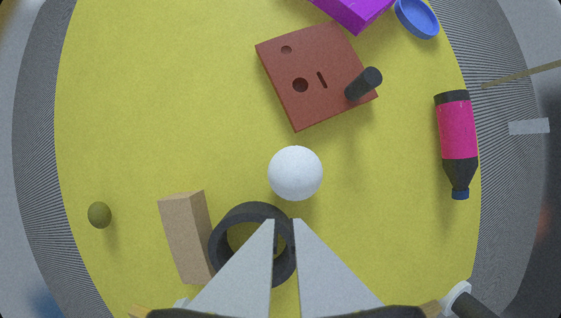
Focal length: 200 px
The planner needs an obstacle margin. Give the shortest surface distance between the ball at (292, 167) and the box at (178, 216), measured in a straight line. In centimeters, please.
About 8.2 cm.

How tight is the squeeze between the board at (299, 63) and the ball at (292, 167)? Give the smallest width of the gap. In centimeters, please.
About 1.6 cm.

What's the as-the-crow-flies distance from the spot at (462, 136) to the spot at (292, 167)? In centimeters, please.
About 22.9 cm.

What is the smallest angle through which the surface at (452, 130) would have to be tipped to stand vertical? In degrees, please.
About 22°.

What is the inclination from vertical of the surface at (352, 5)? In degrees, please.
About 89°.

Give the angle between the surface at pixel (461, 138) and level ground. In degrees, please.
About 44°.

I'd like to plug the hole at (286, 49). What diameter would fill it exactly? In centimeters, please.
About 1.3 cm.

